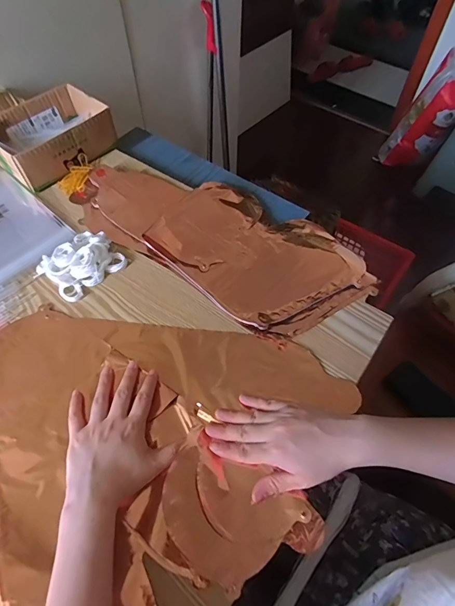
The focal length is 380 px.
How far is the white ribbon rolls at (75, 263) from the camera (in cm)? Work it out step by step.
Opposite edges: (51, 281), (110, 240)
Real span ≈ 10.0 cm
Span in the image = √((110 − 51)² + (281 − 240)²) = 72 px
Depth = focal length × real span ÷ span in the image = 380 × 10.0 ÷ 72 = 52.8 cm
